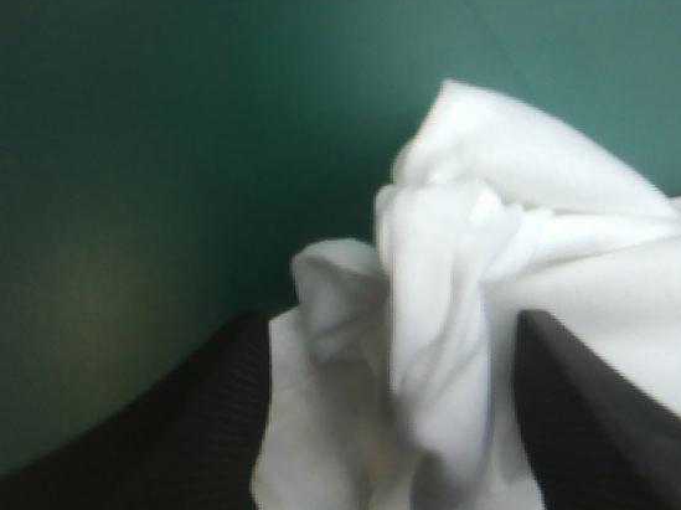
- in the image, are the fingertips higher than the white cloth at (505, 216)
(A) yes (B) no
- B
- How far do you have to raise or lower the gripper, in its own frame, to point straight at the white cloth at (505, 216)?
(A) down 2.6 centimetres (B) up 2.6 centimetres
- B
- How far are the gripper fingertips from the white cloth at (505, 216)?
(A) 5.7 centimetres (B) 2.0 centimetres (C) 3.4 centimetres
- C
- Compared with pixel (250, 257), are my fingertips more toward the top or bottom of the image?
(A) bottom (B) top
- A
